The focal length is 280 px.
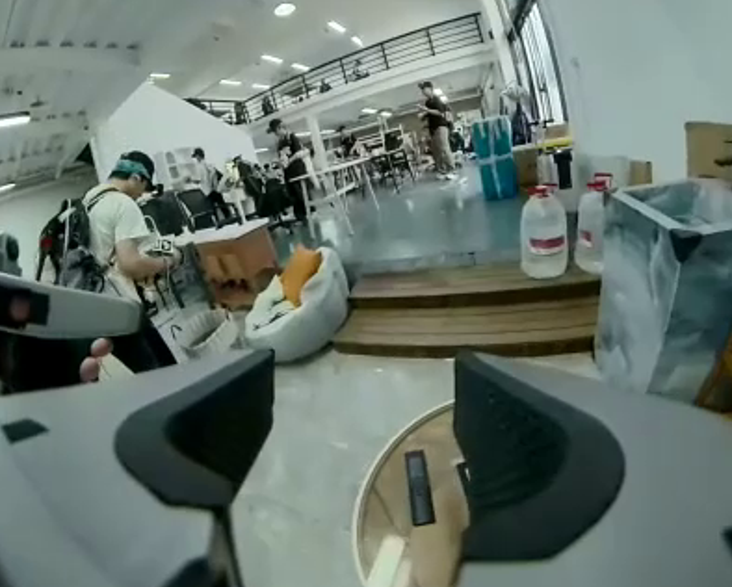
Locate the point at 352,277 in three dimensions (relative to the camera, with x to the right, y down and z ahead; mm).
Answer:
(-110, -122, 2229)

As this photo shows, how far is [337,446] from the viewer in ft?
3.992

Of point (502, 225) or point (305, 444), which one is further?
point (502, 225)

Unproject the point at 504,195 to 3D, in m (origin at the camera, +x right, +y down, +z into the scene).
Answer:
(1.568, -1.030, 2.816)

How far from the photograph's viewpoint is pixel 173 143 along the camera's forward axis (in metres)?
4.142

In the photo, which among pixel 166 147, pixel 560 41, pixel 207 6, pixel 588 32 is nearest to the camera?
pixel 588 32

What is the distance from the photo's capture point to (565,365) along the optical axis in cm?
122.5

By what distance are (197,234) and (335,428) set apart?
236.7cm

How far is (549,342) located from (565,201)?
1.049 metres

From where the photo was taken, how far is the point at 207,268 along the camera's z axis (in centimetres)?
240.0

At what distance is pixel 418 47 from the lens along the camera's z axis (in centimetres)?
523.9

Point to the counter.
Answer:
(392, 571)

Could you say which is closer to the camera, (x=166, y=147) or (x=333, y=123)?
(x=166, y=147)

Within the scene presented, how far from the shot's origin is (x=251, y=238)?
7.186 ft

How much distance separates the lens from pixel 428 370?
149.1 centimetres

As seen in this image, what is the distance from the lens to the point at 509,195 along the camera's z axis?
9.181 ft

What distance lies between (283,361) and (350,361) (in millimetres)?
425

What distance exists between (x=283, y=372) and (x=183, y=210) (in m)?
2.930
